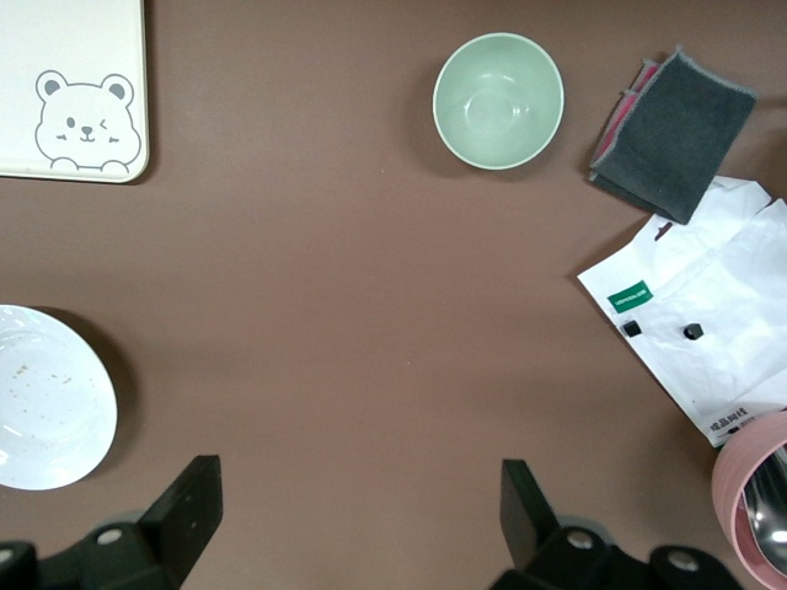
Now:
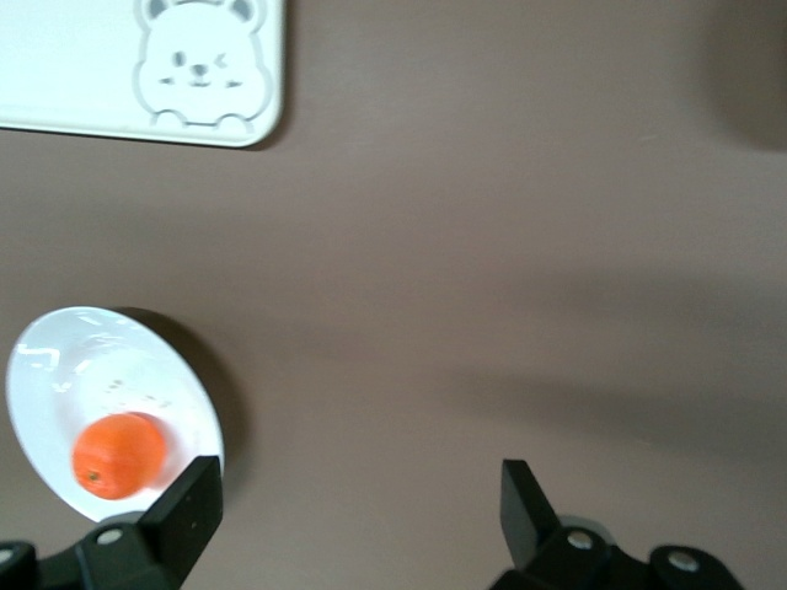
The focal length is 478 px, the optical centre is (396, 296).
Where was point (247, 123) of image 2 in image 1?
[125, 166]
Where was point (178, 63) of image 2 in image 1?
[70, 125]
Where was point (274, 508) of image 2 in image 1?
[162, 453]
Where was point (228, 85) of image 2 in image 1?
[109, 141]
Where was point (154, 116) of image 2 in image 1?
[52, 161]
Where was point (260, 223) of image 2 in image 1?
[138, 235]
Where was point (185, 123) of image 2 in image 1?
[76, 166]
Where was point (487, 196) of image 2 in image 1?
[292, 210]
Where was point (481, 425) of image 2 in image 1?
[306, 365]
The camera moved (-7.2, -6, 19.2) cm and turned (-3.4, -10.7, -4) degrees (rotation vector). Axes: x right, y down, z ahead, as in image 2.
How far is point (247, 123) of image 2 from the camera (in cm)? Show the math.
Same point in image 1: (125, 166)
Lens distortion: small
Corrected for the turn = (125, 166) rotated by (3.4, 10.7, 4) degrees = (239, 132)
Shift in y = 132 - 123 = 9 px, too small to triangulate
Estimated depth ~ 35.8 cm
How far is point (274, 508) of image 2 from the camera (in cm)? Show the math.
Same point in image 1: (162, 453)
Lens distortion: small
Corrected for the turn = (162, 453) rotated by (3.4, 10.7, 4) degrees = (259, 400)
Shift in y = 400 - 508 = -108 px
Pixels from centre = 400 - 296 = 104 px
Depth = (focal length * move down - pixels from centre * move ahead) / shift = (478 * (-6) - 104 * 19.2) / (-108) = (-2868 - 1996.8) / (-108) = -4864.8 / (-108) = 45.0 cm
